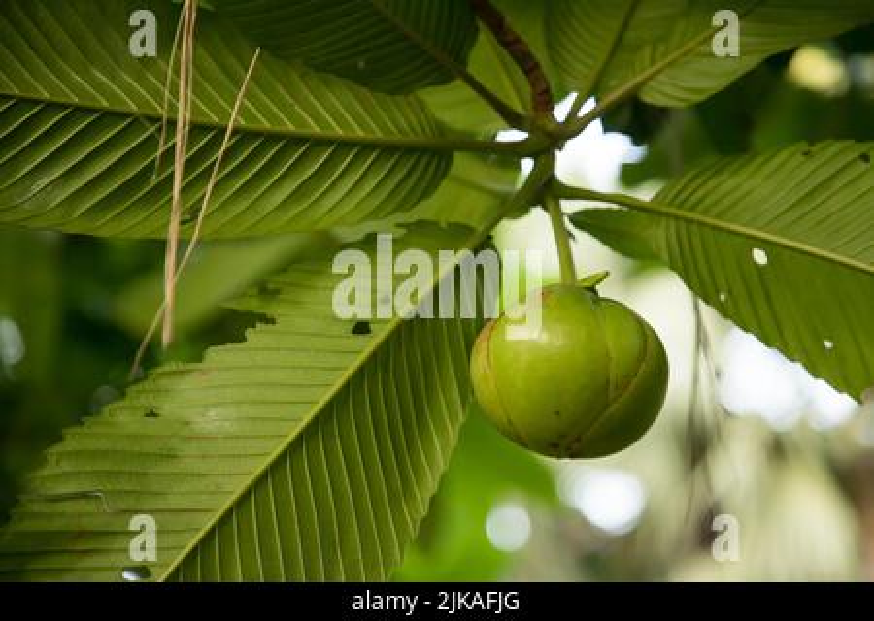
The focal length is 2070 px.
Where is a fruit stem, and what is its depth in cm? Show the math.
Pixel: (560, 239)
Endpoints: (550, 193), (571, 284)
Size in pixels = sqrt((571 - 550)^2 + (284 - 193)^2) = 93 px
Physical size: about 4.5 cm
Depth = focal length * physical size / size in pixels = 2070 * 4.5 / 93 = 100.2 cm
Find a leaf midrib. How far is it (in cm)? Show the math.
Pixel: (356, 367)
Endpoints: (158, 577), (546, 165)
Size in pixels = sqrt((546 - 158)^2 + (577 - 165)^2) = 566 px
Physical size: about 27.0 cm
Depth = focal length * physical size / size in pixels = 2070 * 27.0 / 566 = 98.7 cm
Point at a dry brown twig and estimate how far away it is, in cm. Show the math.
Pixel: (201, 214)
Endpoints: (131, 377), (255, 51)
Size in pixels = sqrt((255 - 131)^2 + (377 - 51)^2) = 349 px
Physical size: about 14.6 cm
Depth = focal length * physical size / size in pixels = 2070 * 14.6 / 349 = 86.6 cm
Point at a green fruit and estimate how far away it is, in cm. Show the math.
Pixel: (571, 375)
Endpoints: (472, 379), (667, 373)
Size in pixels = sqrt((667 - 472)^2 + (379 - 373)^2) = 195 px
Physical size: about 8.7 cm
Depth = focal length * physical size / size in pixels = 2070 * 8.7 / 195 = 92.4 cm
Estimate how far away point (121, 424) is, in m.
0.967
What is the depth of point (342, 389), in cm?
97.7
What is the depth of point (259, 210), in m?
0.981
